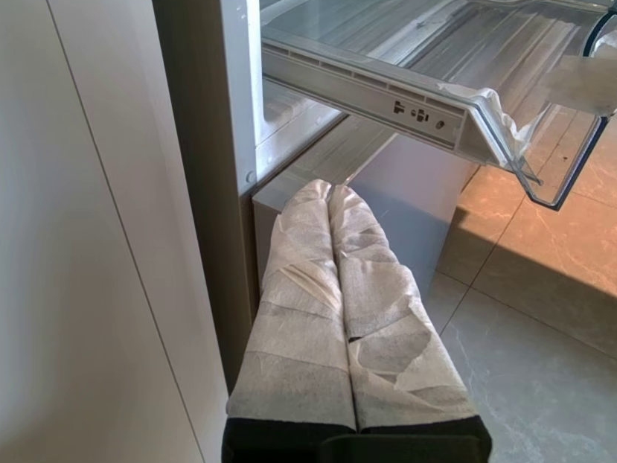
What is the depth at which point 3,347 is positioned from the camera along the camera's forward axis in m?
0.274

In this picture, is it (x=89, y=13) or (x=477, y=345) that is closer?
(x=89, y=13)

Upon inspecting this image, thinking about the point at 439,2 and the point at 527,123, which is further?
the point at 439,2

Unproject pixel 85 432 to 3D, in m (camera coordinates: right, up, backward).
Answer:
(-0.179, -0.162, -0.378)

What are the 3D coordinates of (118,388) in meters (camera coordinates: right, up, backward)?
(-0.159, -0.131, -0.395)

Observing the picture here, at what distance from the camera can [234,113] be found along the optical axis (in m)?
0.355

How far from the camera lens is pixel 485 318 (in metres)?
1.309

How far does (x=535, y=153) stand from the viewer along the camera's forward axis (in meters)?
0.359

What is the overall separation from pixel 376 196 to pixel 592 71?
0.292 metres

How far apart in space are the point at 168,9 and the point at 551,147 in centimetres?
28.1

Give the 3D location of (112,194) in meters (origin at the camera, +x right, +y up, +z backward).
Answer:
(-0.127, 0.024, -0.304)

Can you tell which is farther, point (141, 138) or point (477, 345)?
point (477, 345)

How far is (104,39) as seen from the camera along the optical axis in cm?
25.2

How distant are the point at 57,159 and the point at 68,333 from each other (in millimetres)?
127

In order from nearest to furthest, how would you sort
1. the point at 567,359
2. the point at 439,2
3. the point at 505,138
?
the point at 505,138 → the point at 439,2 → the point at 567,359

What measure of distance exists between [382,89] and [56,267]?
10.03 inches

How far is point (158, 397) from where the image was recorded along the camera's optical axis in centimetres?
46.1

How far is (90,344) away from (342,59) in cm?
28.8

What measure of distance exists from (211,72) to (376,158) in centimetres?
22.0

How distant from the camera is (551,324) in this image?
4.267 ft

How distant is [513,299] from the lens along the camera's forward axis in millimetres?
1351

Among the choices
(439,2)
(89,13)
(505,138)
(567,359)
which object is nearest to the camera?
(89,13)

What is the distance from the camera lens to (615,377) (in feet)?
3.963
